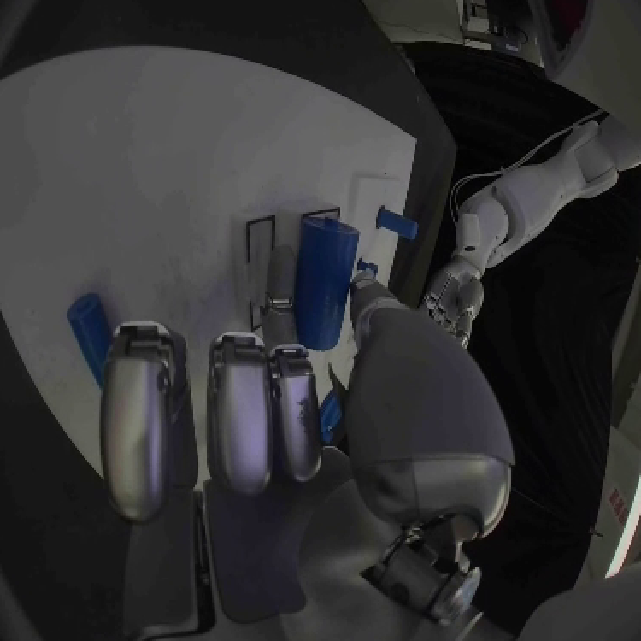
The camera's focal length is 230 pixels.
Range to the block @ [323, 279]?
~12.8 centimetres
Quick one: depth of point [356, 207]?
~20.0 centimetres
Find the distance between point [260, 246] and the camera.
~12.4 centimetres
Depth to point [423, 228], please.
~44.0 centimetres
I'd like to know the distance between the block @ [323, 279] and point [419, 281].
~52.7 centimetres
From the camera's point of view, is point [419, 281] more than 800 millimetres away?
no
